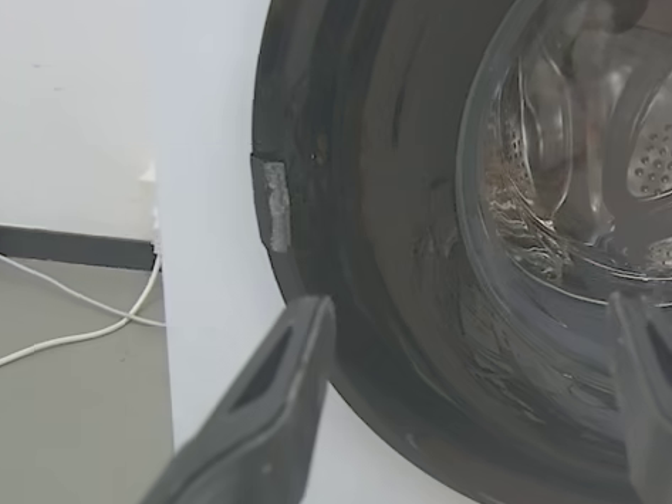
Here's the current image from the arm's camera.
> How far does the camera sit from the point at (46, 253) in inches? No need to be exact.
48
> Out of the point at (91, 70) and the point at (607, 50), which is closer in?
point at (607, 50)
> depth of the point at (530, 484)
In inches, please. No need to be exact.
17
> Need to know the nearer one: the point at (98, 269) or the point at (128, 92).
point at (128, 92)
> How far does the camera sit from the point at (120, 31) in inches? No need to be exact.
39
